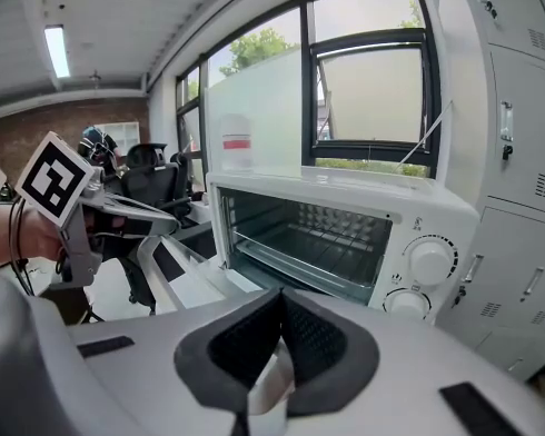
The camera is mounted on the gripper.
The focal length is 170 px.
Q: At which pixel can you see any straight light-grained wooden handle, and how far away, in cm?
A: I don't see any straight light-grained wooden handle in this image.
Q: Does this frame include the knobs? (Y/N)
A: Y
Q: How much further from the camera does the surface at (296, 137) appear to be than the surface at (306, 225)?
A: Around 83.2 cm
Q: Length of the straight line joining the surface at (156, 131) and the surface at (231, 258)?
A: Around 349.6 cm
